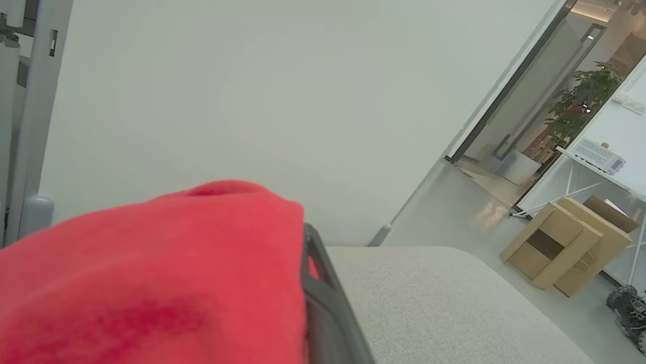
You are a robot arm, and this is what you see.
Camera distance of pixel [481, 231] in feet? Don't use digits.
Nine feet

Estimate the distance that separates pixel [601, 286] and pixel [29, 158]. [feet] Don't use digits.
Twelve feet

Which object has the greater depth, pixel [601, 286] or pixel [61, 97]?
Pixel [601, 286]

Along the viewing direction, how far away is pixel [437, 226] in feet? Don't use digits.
Eight feet

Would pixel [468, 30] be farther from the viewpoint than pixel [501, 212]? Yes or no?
No

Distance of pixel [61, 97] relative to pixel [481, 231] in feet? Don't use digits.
Nine feet

